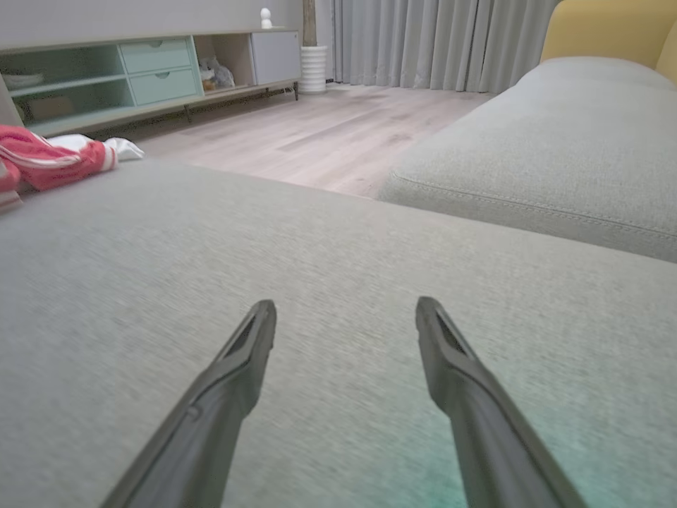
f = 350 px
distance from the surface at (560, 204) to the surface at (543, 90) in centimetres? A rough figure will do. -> 64 centimetres
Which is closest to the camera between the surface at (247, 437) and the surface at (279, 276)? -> The surface at (247, 437)
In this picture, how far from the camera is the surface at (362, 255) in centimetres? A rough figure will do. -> 21 centimetres
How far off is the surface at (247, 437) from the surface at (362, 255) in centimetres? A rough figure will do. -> 12 centimetres
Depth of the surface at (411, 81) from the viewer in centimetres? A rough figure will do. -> 342 centimetres
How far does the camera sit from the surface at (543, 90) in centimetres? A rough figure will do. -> 86 centimetres
